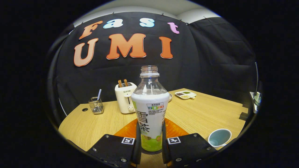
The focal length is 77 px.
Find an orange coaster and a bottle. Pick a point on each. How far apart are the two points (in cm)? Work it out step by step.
Orange coaster: at (173, 130), depth ≈ 9.1 cm
Bottle: at (150, 110), depth ≈ 8.7 cm
Gap across the image ≈ 5.4 cm
Depth gap = 9.1 − 8.7 = 0.4 cm
Distance = √(gap across the image² + depth gap²) = √(5.4² + 0.4²) = 5.4 cm
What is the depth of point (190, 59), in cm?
87.9
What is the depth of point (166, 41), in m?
0.678
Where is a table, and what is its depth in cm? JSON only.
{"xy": [205, 110], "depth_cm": 33.0}
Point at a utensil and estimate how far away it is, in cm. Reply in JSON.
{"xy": [99, 94], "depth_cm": 38.8}
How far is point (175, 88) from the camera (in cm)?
82.9
